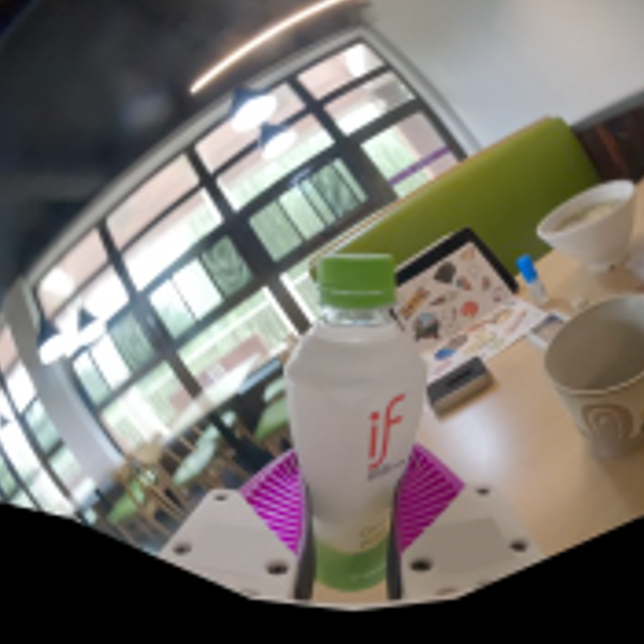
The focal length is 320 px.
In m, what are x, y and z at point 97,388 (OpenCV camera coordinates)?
(-2.709, 0.783, 3.068)

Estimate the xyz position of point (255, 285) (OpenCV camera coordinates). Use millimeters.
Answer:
(-662, -363, 3150)

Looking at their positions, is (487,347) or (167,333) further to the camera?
(167,333)

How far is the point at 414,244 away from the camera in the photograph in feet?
3.677

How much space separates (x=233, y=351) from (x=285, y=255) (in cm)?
111.5

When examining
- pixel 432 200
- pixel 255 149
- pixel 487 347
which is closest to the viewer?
pixel 487 347

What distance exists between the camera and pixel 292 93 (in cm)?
278.2

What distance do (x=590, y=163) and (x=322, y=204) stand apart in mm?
2451

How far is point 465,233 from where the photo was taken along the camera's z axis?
2.025ft

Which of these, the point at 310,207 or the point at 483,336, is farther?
the point at 310,207

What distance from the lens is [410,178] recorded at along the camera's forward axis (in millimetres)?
2880

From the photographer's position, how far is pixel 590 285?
35.3cm

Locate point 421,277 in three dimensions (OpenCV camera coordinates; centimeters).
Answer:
(20.5, -9.2, 64.4)

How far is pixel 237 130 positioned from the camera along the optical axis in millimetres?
2890

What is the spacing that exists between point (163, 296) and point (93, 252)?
1109 mm

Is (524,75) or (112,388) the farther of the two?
(112,388)

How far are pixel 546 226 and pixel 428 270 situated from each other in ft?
0.868

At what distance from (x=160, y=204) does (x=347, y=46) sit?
8.866ft

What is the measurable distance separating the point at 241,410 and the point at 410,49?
3.786 meters

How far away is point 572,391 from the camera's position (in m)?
0.145

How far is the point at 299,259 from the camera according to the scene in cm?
309.6

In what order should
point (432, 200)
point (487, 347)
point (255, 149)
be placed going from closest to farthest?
point (487, 347) → point (432, 200) → point (255, 149)

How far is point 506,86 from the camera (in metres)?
1.396
